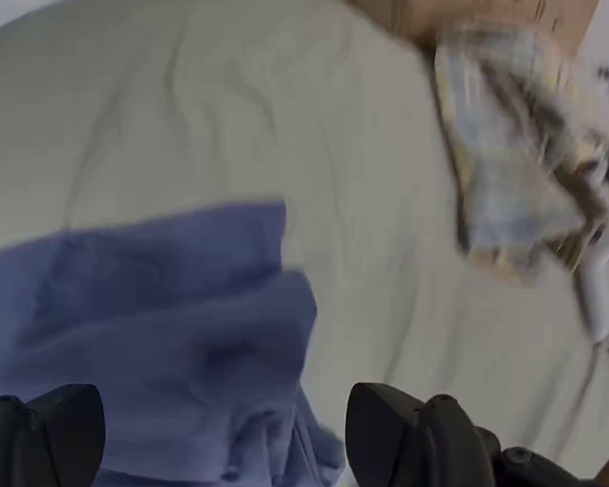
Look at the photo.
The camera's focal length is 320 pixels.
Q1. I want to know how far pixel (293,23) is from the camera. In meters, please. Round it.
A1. It's roughly 0.40 m from the lens.

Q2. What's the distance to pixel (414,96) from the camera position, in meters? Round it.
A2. Roughly 0.34 m from the viewpoint.

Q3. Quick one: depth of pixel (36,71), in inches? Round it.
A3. The depth is 12 in.

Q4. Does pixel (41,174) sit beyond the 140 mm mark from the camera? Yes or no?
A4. yes

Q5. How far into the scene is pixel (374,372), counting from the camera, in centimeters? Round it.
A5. I'd say 19 cm.

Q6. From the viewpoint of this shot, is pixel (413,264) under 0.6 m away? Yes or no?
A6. yes

